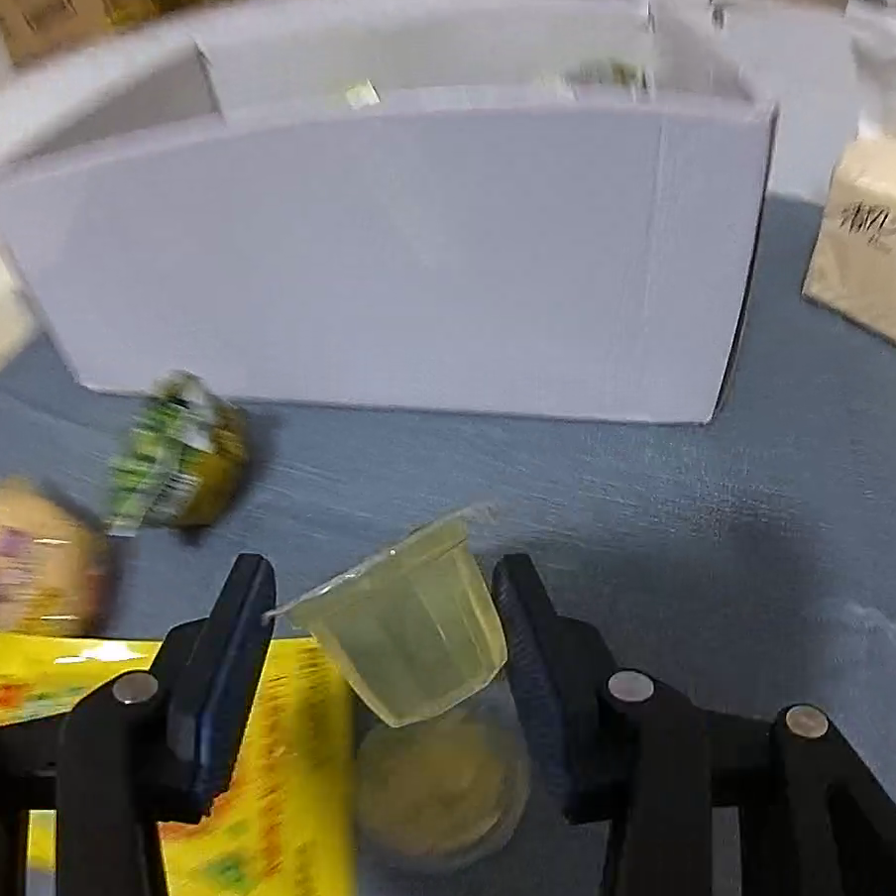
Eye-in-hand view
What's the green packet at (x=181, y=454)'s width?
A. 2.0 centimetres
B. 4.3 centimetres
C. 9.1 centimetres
B.

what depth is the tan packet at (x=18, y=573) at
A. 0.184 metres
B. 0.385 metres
A.

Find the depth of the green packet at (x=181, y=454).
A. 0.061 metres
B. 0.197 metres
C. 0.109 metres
B.

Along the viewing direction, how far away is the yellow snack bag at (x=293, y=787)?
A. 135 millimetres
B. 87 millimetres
A.

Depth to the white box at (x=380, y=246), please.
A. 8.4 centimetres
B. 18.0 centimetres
B.

